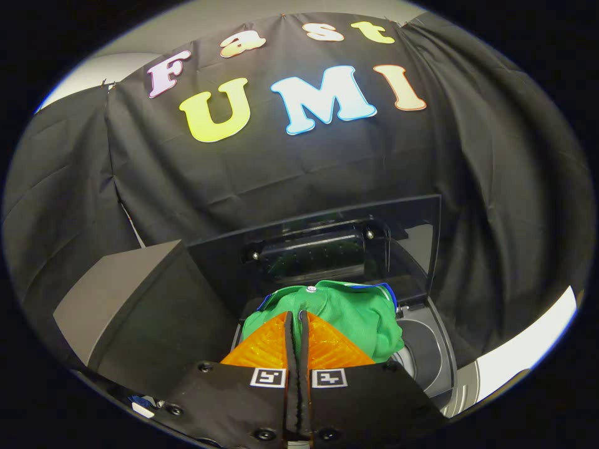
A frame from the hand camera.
- Compute the depth of the point at x=321, y=140 in camera coordinates. Roughly is fine.
- 70 cm
- Find the distance between the point at x=427, y=307 and the camera. Roughly is fine.
- 28 cm
- camera to the point at x=380, y=211 distance pls
Roughly is fine.
- 24 cm
- Tell me how far into the scene the point at x=400, y=113 sits, measured from the camera. Roughly is fine.
- 63 cm
- Quick one: the point at x=269, y=247 nearer the lens than the point at x=168, y=111?
- yes
- Quick check: how far is the point at x=319, y=161 from the point at x=380, y=211? Roughly is fine.
- 55 cm
- Give me the depth of the point at x=319, y=161. Roughly is fine.
- 73 cm
